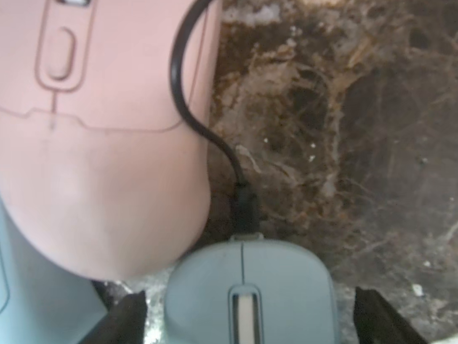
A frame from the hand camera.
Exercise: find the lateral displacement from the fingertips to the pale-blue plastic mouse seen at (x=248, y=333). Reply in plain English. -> Measured left/right from the fingertips, the pale-blue plastic mouse seen at (x=248, y=333) sits 0.001 metres left.
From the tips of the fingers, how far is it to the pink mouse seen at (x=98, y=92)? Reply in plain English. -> Distance from the claw tips to the pink mouse seen at (x=98, y=92) is estimated at 0.078 metres.
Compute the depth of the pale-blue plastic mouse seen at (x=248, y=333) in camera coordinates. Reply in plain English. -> From the lens, the pale-blue plastic mouse seen at (x=248, y=333) is about 0.085 metres away.
